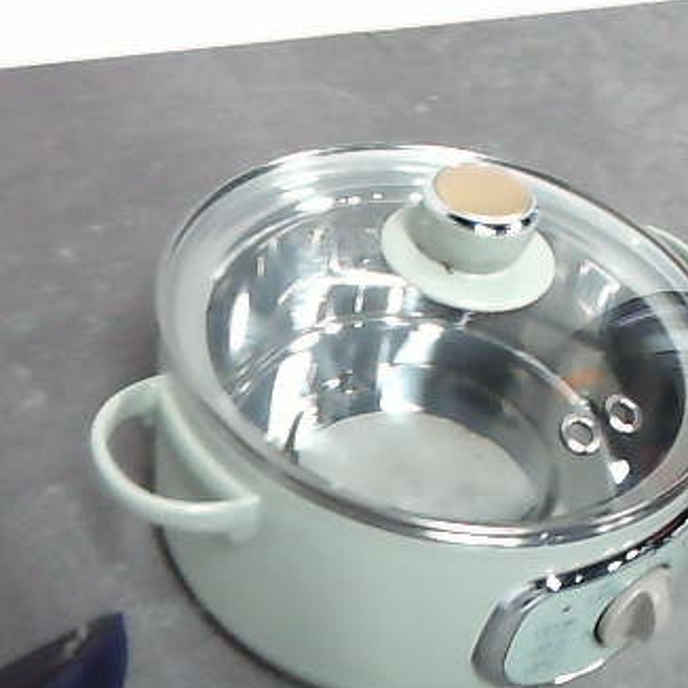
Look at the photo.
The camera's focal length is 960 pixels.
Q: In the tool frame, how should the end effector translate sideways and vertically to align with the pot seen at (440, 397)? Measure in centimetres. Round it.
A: left 1 / down 8
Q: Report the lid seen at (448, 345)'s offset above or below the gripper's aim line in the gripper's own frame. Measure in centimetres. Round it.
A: down 5
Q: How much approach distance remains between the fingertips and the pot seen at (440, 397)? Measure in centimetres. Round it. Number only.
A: 37
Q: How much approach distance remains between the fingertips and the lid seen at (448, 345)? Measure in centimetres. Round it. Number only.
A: 36
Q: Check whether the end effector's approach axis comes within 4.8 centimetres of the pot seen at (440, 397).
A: no
